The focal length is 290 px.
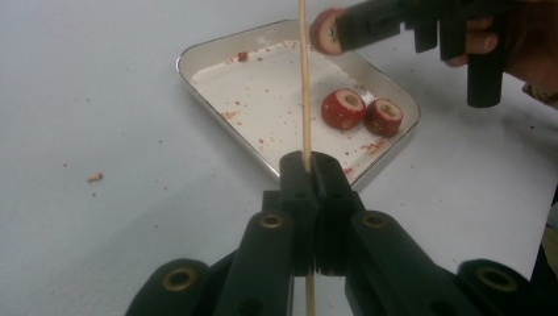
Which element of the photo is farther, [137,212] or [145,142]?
[145,142]

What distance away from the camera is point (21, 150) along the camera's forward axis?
0.152 m

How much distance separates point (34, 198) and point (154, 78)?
0.107 metres

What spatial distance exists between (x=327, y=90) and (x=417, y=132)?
8.5 cm

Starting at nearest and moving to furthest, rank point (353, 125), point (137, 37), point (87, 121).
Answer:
point (87, 121) < point (353, 125) < point (137, 37)

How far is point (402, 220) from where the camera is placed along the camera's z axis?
0.602ft

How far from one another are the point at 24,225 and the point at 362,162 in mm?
192

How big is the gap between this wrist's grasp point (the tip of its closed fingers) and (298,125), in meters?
0.099

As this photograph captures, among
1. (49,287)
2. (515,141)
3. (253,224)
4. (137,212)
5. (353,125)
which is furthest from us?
(515,141)

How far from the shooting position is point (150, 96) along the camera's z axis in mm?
195

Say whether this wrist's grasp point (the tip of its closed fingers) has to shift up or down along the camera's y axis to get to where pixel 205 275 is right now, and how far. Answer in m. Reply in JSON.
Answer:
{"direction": "down", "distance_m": 0.017}

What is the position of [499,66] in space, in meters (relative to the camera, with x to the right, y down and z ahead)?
(0.168, -0.070, 0.216)

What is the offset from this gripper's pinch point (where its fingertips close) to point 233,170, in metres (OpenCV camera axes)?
(-0.038, 0.000, 0.062)

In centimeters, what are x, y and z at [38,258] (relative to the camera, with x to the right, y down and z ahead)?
(-10.6, 4.4, 12.5)

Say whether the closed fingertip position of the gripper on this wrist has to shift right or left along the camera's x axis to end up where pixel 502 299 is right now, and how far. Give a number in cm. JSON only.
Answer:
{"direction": "right", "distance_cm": 3.0}

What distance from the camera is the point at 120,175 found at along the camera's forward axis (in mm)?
157

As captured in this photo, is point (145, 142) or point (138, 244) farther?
point (145, 142)

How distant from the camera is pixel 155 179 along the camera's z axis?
16.0 centimetres

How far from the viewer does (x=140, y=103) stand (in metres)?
0.190

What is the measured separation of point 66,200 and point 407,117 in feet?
0.775

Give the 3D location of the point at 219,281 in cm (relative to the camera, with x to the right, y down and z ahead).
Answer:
(-1.3, 2.7, 6.2)

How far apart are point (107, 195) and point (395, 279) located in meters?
0.148

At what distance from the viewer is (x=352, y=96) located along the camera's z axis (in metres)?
0.212

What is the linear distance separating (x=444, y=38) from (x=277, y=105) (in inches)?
4.79

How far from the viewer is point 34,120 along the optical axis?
16.4 cm

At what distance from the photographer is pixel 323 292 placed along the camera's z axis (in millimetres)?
145

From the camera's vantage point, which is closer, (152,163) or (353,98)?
(152,163)
